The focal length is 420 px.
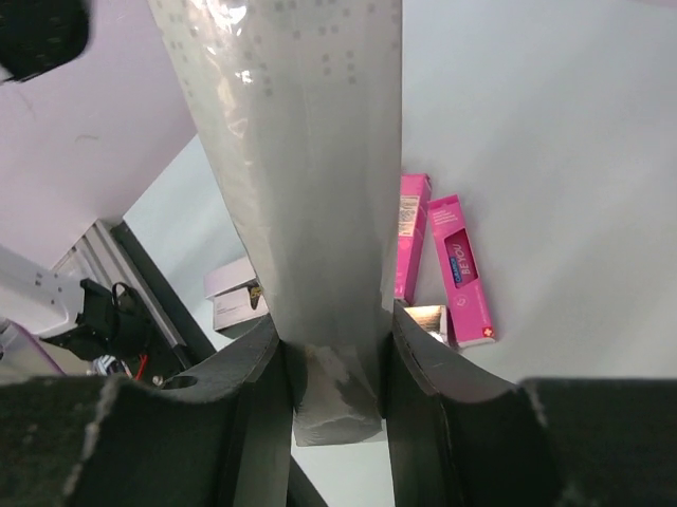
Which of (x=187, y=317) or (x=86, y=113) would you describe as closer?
(x=187, y=317)

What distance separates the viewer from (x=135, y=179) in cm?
80.2

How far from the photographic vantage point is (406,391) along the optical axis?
0.278 feet

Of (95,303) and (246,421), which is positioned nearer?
(246,421)

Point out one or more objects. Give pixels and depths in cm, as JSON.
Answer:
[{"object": "pink cartons", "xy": [460, 269], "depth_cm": 44.6}]

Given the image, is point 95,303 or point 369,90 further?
point 95,303

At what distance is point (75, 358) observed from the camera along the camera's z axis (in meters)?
0.669

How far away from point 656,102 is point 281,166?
55.3 centimetres

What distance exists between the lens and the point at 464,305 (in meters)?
0.423

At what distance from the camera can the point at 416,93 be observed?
23.76 inches

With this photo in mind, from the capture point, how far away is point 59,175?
28.05 inches

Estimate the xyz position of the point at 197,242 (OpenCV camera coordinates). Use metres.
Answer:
(-0.235, -0.022, 0.665)

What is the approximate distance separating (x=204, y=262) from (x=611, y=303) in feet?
1.758

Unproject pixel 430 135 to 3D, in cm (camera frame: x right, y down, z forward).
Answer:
(11.9, -16.5, 56.3)

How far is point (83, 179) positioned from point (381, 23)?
83.4cm

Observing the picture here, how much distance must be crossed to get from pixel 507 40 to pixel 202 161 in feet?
1.735

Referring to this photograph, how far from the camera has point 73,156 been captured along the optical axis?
708mm

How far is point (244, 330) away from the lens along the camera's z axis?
1.764 ft
